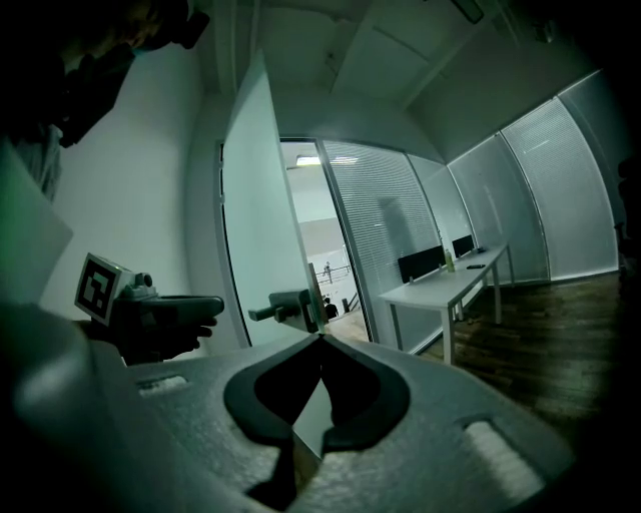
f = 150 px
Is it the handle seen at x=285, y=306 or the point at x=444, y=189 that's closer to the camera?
handle seen at x=285, y=306
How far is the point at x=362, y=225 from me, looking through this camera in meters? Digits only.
1.24
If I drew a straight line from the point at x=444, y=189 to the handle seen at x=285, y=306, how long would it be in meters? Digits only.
2.67
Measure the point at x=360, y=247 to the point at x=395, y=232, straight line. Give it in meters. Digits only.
0.44
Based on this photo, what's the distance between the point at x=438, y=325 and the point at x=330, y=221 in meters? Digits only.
2.32
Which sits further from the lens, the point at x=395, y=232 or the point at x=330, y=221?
point at x=330, y=221
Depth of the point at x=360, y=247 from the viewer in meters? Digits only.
1.20
